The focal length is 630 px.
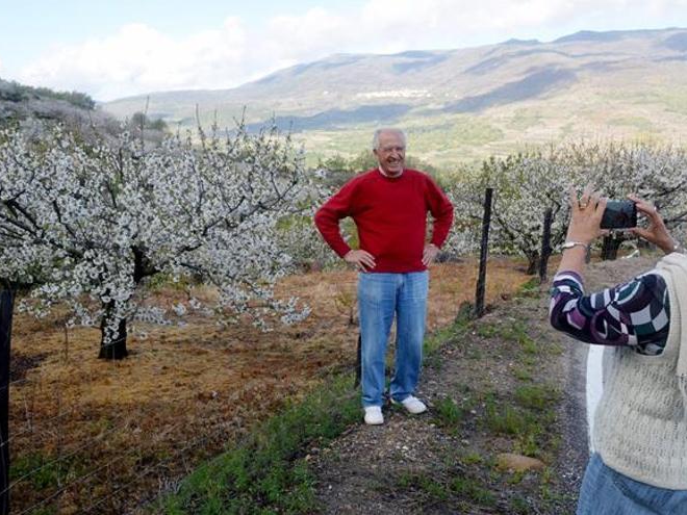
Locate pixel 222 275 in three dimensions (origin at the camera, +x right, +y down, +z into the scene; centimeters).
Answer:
(-217, 32, 1133)

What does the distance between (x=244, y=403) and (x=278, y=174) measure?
5686 mm

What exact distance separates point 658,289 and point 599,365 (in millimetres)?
5438

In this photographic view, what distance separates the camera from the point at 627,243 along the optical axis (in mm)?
24143

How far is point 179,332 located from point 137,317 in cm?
288

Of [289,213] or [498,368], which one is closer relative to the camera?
[498,368]

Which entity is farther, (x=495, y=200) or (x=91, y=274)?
(x=495, y=200)

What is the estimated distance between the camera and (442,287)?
19.2 metres

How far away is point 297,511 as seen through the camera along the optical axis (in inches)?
155

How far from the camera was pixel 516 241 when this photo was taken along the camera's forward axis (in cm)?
2245

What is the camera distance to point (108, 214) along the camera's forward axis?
10.4m

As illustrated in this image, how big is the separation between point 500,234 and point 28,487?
1918 cm

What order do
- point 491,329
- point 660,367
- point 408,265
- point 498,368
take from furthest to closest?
point 491,329, point 498,368, point 408,265, point 660,367

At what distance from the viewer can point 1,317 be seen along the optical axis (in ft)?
12.1

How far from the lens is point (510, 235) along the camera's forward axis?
887 inches

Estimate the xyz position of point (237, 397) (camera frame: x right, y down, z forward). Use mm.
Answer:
(-1483, 1976, 8901)

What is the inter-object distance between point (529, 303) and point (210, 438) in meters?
5.57

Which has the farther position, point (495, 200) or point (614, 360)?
point (495, 200)

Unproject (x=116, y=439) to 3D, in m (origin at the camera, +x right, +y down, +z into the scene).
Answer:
(-2.68, 2.15, 7.52)

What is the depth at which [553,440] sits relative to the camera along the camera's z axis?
197 inches

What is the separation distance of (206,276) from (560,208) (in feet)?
44.4

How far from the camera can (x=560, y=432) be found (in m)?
5.22

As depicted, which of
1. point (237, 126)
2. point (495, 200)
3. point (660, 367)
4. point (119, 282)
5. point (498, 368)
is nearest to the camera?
point (660, 367)
